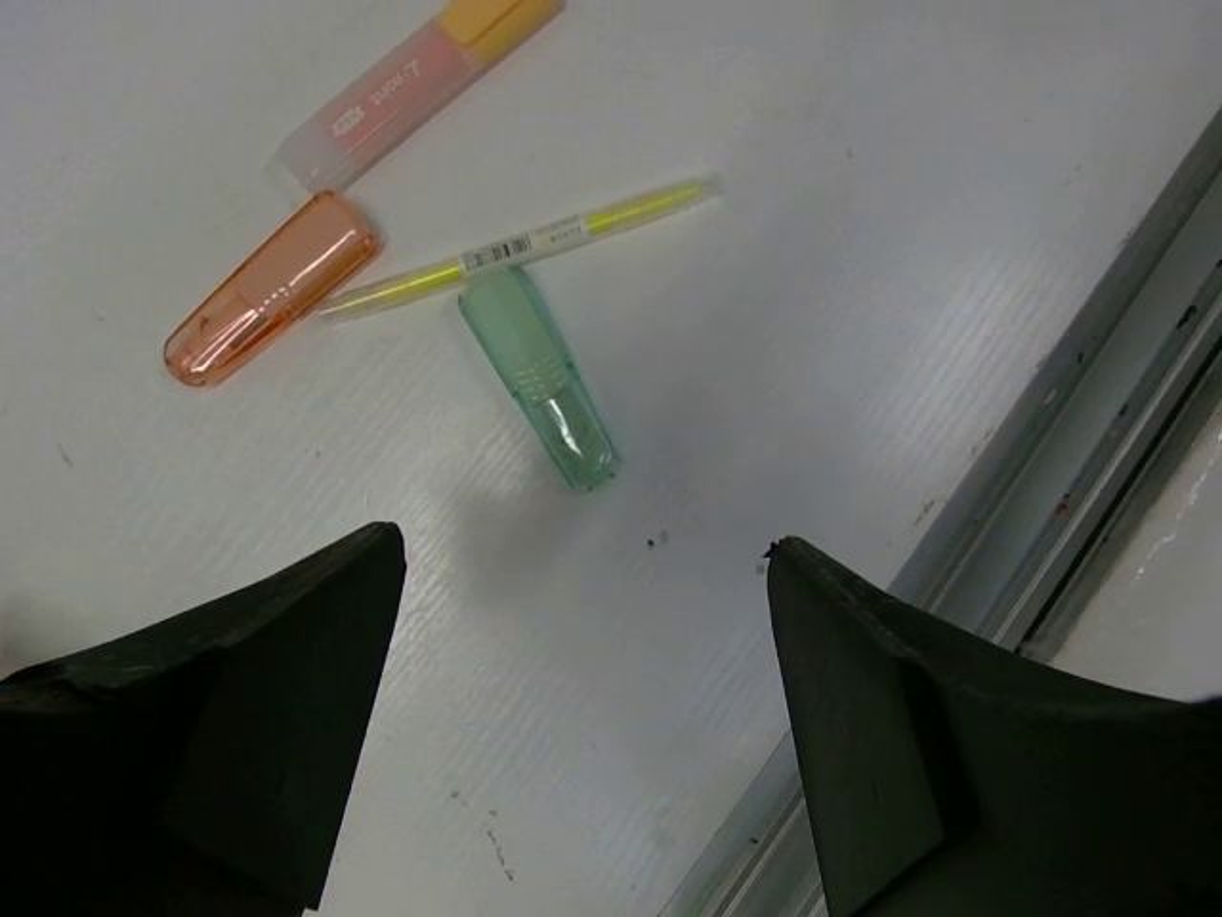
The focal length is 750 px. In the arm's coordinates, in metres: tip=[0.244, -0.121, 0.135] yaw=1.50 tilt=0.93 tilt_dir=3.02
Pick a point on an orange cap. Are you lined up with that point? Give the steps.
Orange cap: at (489, 27)
Where the gripper would land if lowered vertically: (571, 528)
Gap right in the picture ≈ -0.031 m
Gap up in the picture ≈ 0.176 m
Picture right, in the arm's axes = (cos(yaw), sin(yaw)) = (cos(1.50), sin(1.50)) = (0.071, 0.997)
Picture up, in the arm's axes = (-sin(yaw), cos(yaw)) = (-0.997, 0.071)
Move = gap right × picture right + gap up × picture up = -0.031 × (0.071, 0.997) + 0.176 × (-0.997, 0.071) = (-0.178, -0.018) m
Target = tip + move = (0.244, -0.121) + (-0.178, -0.018) = (0.066, -0.139) m
Distance to move = √((-0.178)² + (-0.018)²) = 0.179 m
Lined up (within 0.02 m)? 0.179 ≥ 0.02, so no
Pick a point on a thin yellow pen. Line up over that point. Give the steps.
Thin yellow pen: at (579, 230)
Where the gripper would land if lowered vertically: (571, 528)
Gap right in the picture ≈ 0.002 m
Gap up in the picture ≈ 0.108 m
Picture right, in the arm's axes = (cos(yaw), sin(yaw)) = (cos(1.50), sin(1.50)) = (0.071, 0.997)
Picture up, in the arm's axes = (-sin(yaw), cos(yaw)) = (-0.997, 0.071)
Move = gap right × picture right + gap up × picture up = 0.002 × (0.071, 0.997) + 0.108 × (-0.997, 0.071) = (-0.108, 0.010) m
Target = tip + move = (0.244, -0.121) + (-0.108, 0.010) = (0.136, -0.111) m
Distance to move = √((-0.108)² + 0.010²) = 0.108 m
Lined up before moving (within 0.02 m)? 0.108 ≥ 0.02, so no
